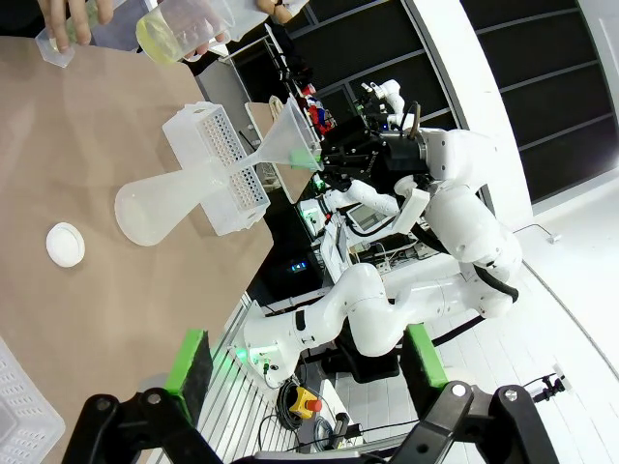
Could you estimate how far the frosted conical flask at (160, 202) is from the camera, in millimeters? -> about 487 mm
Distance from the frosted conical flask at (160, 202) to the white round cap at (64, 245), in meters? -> about 0.168 m
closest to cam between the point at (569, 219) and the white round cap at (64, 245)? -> the white round cap at (64, 245)
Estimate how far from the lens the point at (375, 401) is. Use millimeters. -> about 3018 mm
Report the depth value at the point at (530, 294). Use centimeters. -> about 324.3 cm
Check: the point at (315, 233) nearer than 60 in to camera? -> nope
